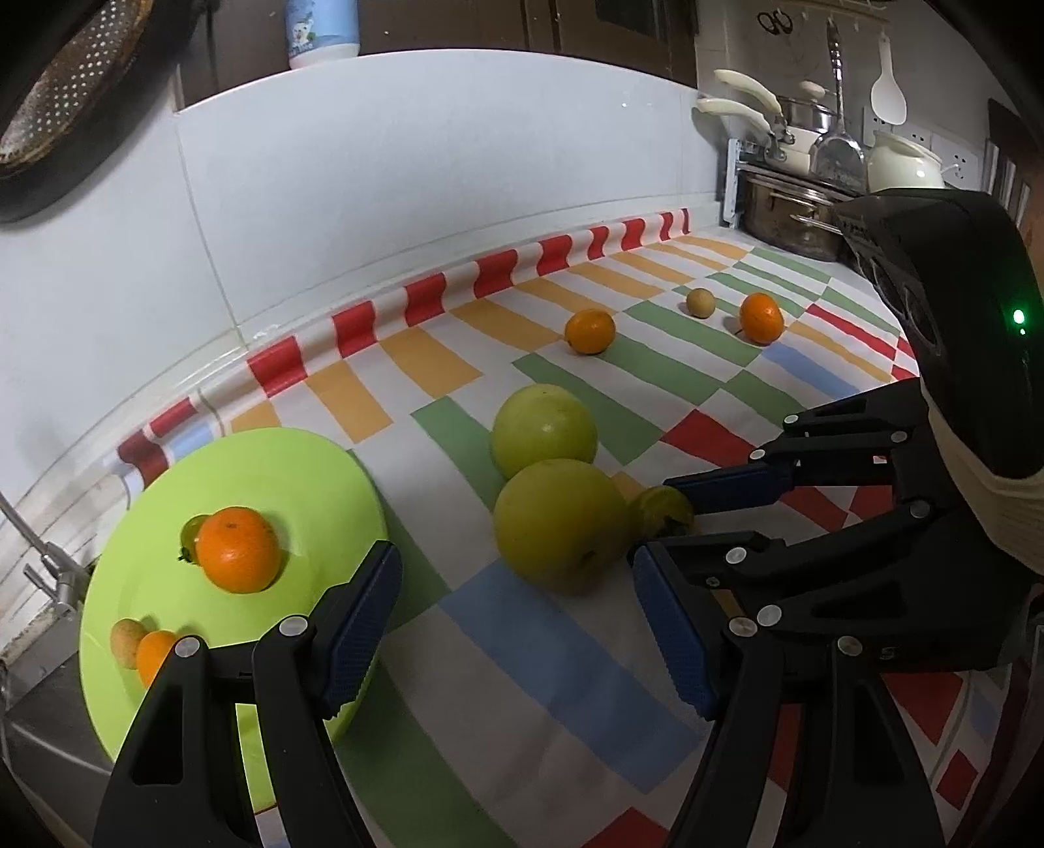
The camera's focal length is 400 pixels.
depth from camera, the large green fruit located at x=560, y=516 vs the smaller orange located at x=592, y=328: closer
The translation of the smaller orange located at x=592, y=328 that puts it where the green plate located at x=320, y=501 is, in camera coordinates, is 14.6 centimeters to the left, 10.5 centimeters down and 7.9 centimeters back.
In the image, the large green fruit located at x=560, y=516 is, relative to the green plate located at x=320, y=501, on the right.
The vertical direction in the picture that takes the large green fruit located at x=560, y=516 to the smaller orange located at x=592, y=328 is up.
